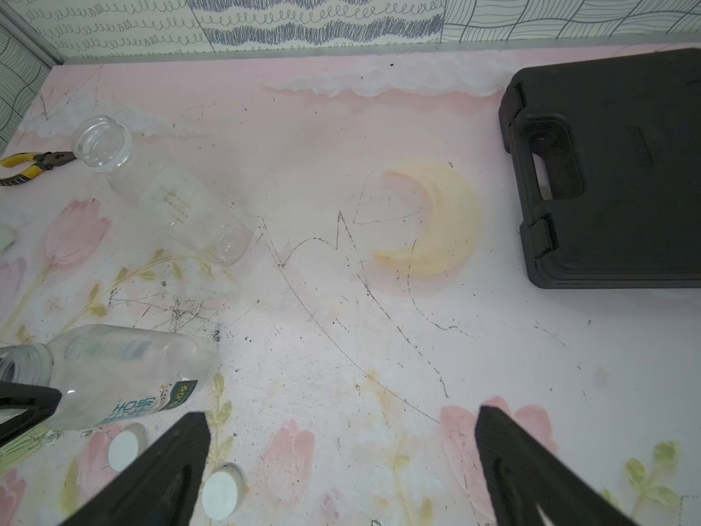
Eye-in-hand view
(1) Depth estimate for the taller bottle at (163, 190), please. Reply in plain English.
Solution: 25.3 cm or so.
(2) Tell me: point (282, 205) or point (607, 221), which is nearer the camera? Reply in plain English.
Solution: Point (607, 221) is in front.
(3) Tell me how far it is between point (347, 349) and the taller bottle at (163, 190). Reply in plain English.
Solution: The distance is about 23.5 cm.
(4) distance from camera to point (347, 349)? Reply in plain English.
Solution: Roughly 33.5 cm.
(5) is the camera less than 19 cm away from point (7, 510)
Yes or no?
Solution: No
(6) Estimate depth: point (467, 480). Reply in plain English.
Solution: 28.4 cm.
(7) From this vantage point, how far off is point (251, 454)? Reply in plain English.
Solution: Close to 31.4 cm.
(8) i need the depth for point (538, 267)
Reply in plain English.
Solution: Estimated at 30.0 cm.
